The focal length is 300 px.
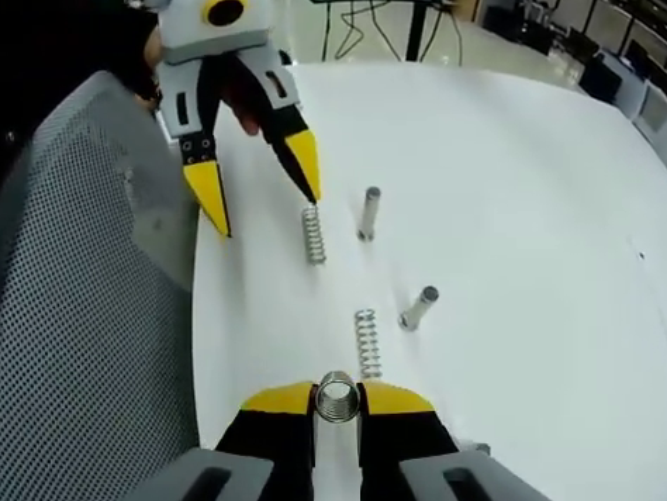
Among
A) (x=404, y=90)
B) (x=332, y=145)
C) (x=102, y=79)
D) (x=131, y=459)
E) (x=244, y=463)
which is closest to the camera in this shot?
(x=244, y=463)

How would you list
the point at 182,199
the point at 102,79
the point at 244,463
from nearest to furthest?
the point at 244,463 → the point at 102,79 → the point at 182,199

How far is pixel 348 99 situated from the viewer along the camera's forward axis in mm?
407

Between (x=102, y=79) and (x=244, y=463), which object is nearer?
(x=244, y=463)

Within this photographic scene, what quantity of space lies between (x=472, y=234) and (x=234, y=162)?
0.278 metres

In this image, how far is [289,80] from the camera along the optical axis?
0.187 meters

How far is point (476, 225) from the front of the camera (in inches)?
11.24

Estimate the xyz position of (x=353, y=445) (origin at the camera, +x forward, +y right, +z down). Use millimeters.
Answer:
(179, 15, 138)

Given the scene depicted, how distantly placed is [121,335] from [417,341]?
0.234 meters

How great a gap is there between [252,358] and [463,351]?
16.9cm

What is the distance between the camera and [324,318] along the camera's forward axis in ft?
0.763

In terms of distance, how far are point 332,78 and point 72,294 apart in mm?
478

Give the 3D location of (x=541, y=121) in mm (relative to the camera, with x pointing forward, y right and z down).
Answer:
(420, 389, -242)

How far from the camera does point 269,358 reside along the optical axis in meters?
0.215

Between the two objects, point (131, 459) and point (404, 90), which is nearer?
point (131, 459)

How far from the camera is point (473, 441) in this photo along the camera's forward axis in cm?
17.6

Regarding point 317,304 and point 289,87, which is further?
point 317,304

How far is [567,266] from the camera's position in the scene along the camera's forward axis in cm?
26.2

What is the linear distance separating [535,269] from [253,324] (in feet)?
0.916

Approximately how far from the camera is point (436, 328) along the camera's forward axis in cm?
22.8

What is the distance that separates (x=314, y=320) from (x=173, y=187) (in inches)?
8.26

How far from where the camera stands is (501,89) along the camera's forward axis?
0.471 meters

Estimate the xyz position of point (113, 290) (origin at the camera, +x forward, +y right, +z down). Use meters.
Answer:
(0.188, -0.174, 0.031)
